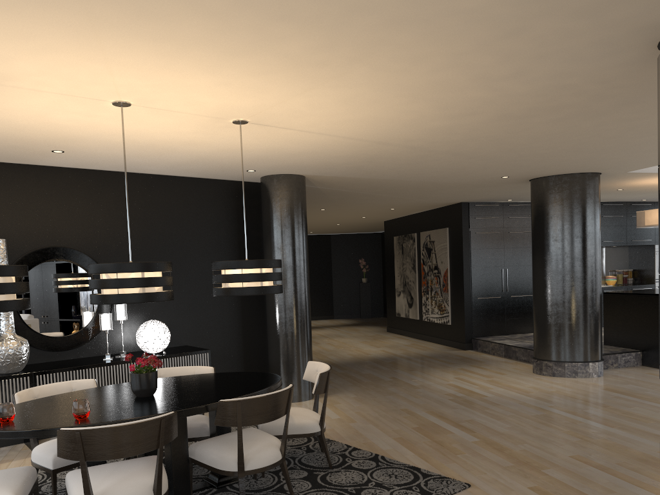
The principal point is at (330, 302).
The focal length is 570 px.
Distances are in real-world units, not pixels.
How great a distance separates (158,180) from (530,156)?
13.5 ft

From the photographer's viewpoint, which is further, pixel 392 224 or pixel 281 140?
pixel 392 224

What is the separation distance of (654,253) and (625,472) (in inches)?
357

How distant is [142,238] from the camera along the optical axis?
6.32m

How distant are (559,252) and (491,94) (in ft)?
14.2

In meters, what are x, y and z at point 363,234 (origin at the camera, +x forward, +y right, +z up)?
(18.26, 1.07, 2.15)

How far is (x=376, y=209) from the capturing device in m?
11.2

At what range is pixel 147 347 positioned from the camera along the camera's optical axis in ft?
19.3

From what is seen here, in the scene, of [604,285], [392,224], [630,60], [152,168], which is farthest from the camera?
[392,224]

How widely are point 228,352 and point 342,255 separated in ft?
38.0

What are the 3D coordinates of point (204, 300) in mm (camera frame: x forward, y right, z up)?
(6814, -1501, 24)

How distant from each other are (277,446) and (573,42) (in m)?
3.01

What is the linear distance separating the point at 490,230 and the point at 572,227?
3.03 metres

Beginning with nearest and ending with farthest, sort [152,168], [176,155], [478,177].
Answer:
[176,155]
[152,168]
[478,177]

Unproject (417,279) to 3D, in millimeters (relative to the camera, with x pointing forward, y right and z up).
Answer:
(12328, 1906, 490)

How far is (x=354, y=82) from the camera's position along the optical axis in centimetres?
353

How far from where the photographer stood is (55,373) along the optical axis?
17.1 feet

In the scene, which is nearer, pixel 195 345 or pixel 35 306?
pixel 35 306

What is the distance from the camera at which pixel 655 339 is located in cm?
812

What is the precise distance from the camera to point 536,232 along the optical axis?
311 inches

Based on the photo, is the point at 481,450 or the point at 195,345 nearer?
the point at 481,450

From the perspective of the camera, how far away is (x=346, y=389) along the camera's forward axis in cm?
751

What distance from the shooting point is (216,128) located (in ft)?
14.8
